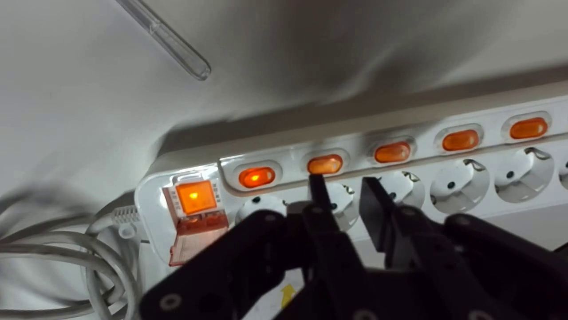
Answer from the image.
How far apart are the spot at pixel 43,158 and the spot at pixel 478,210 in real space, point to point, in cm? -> 29.3 centimeters
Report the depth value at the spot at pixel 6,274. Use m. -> 0.251 meters
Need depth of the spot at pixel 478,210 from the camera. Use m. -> 0.216 meters
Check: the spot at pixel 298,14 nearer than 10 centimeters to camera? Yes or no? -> no
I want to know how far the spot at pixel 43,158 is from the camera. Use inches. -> 8.6 inches
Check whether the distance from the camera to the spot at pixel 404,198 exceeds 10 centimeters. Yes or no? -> yes
